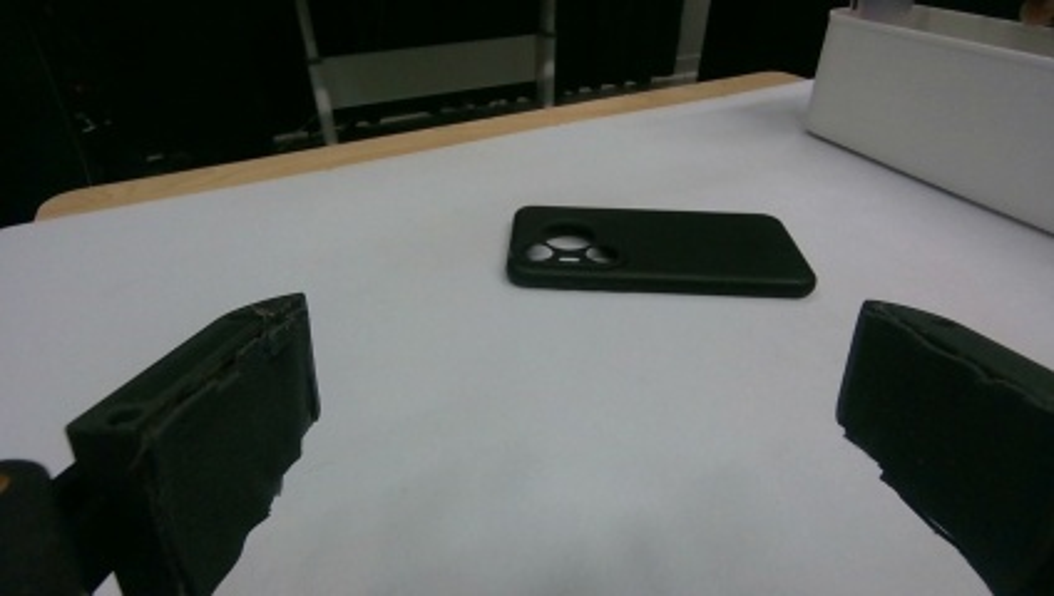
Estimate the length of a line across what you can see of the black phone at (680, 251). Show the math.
Actual size: about 16.1 cm
Endpoints: (510, 246), (801, 256)
Size in pixels = sqrt((801 - 510)^2 + (256 - 246)^2) = 291 px
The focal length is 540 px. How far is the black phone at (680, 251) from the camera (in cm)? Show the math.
Depth = focal length * actual size / size in pixels = 540 * 16.1 / 291 = 29.9 cm
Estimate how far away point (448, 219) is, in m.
0.346
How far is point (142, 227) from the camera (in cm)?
33.5
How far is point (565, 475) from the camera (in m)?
0.197
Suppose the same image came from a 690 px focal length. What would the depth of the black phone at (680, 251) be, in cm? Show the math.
Depth = focal length * actual size / size in pixels = 690 * 16.1 / 291 = 38.2 cm
